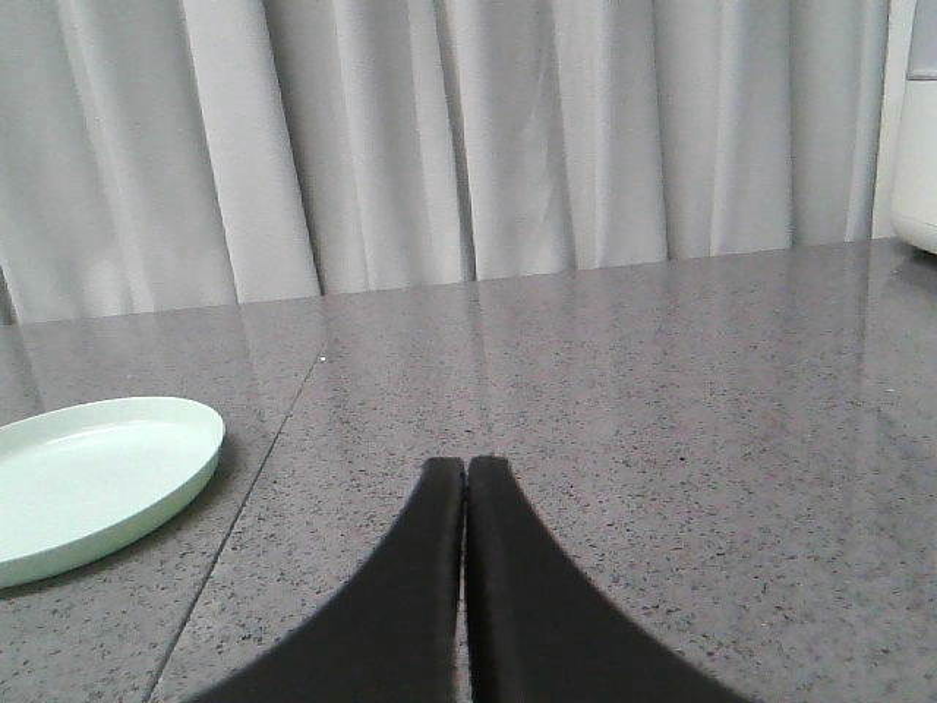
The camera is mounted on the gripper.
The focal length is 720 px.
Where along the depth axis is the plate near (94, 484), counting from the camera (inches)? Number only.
17.0

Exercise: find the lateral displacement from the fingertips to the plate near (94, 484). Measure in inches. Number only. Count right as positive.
-8.5

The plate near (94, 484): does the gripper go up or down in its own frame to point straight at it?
down

